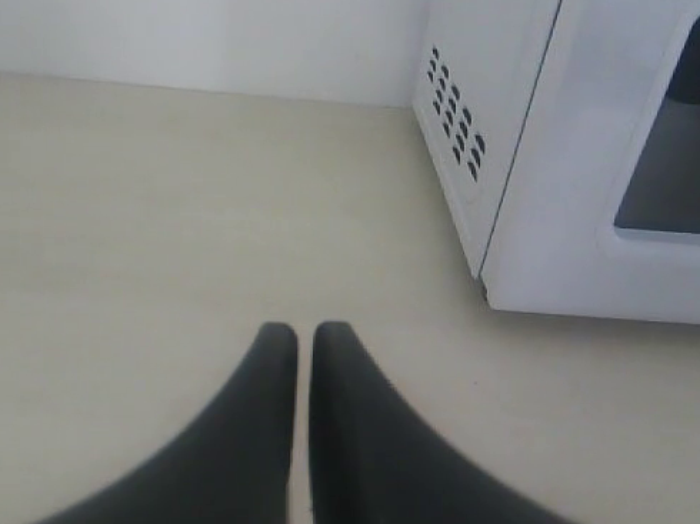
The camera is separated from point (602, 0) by 30.6 cm.
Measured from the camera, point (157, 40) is 60.1 cm away.
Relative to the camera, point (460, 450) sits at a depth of 34.4 cm.
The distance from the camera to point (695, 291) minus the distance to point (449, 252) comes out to -7.6 cm.
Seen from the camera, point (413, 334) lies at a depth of 40.6 cm.
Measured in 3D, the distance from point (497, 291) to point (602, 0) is 15.9 cm.
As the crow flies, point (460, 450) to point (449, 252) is 16.5 cm.
